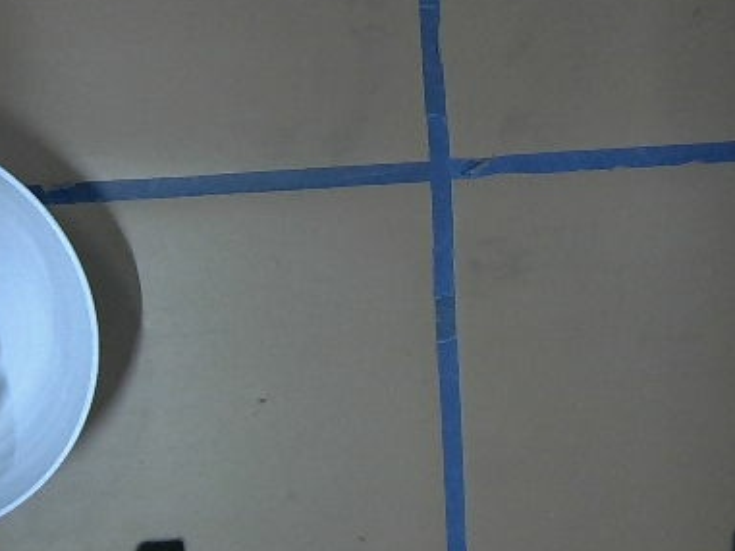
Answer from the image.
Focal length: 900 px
Q: Say the depth of the spot at (517, 280). (in mm)
A: 441
Q: Say the depth of the spot at (668, 538). (in mm)
A: 467
Q: Say the depth of the spot at (529, 440). (in mm)
A: 457
Q: Say the depth of the spot at (240, 237). (in mm)
A: 438
Q: Say the depth of the spot at (467, 26). (in mm)
A: 417
